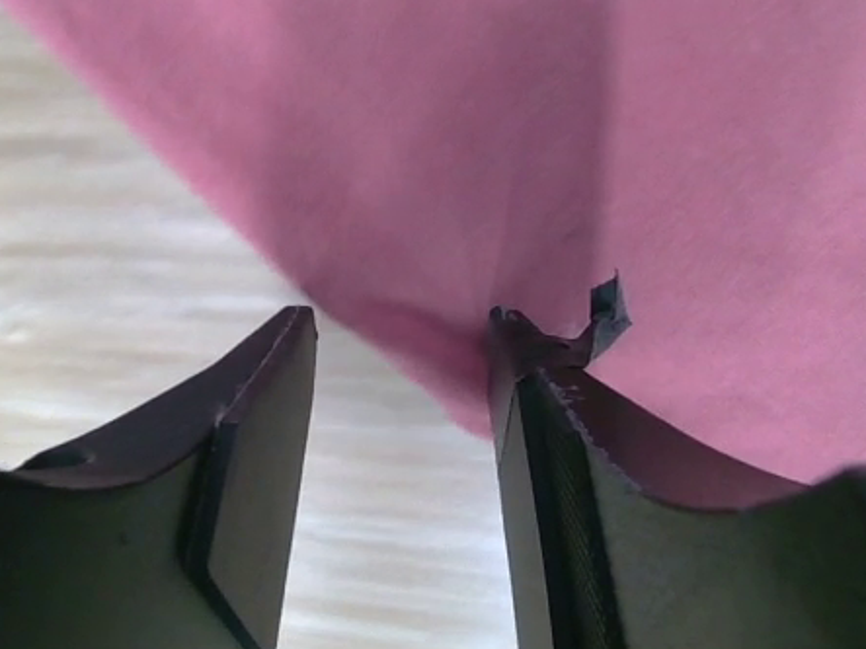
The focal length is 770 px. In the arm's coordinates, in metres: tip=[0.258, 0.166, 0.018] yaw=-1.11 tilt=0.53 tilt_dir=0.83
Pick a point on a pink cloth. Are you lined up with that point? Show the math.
Pink cloth: at (484, 38)
Where the gripper would land: (407, 312)
Error right in the image ≈ 0.013 m
Error up in the image ≈ 0.055 m
Image right, in the arm's axes = (cos(yaw), sin(yaw)) = (cos(-1.11), sin(-1.11)) = (0.445, -0.896)
Image up, in the arm's axes = (-sin(yaw), cos(yaw)) = (0.896, 0.445)
Move = error right × image right + error up × image up = 0.013 × (0.445, -0.896) + 0.055 × (0.896, 0.445) = (0.055, 0.013) m
New position = tip + move = (0.258, 0.166) + (0.055, 0.013) = (0.313, 0.179) m
Distance to move = √(0.055² + 0.013²) = 0.057 m
Lined up (within 0.02 m)? 0.057 ≥ 0.02, so no
